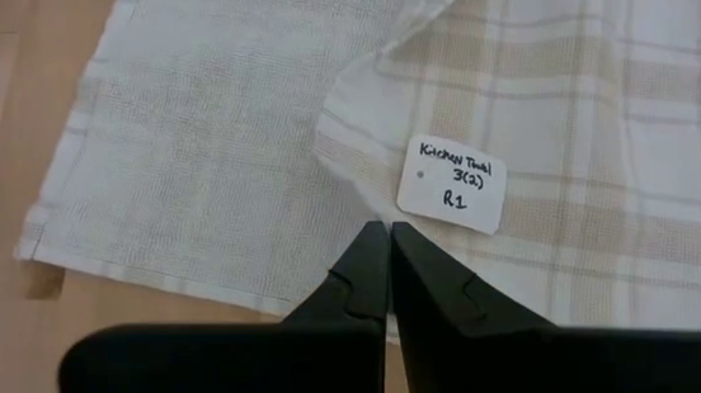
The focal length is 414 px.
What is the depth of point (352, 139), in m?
0.190
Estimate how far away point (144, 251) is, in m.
0.192
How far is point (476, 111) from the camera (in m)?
0.197
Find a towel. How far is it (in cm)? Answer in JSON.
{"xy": [358, 210], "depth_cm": 18.8}
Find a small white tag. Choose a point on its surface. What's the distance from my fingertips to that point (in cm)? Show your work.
Where the fingertips would meet: at (395, 239), depth ≈ 10.9 cm
Small white tag: at (449, 185), depth ≈ 18.4 cm
Forward = object depth − fingertip depth = 18.4 − 10.9 = 7.5 cm
Right of the fingertips ≈ 3.2 cm
Down from the fingertips ≈ -1.1 cm
Distance = √(forward² + right² + down²) = √(7.5² + 3.2² + (-1.1)²) = 8.2 cm
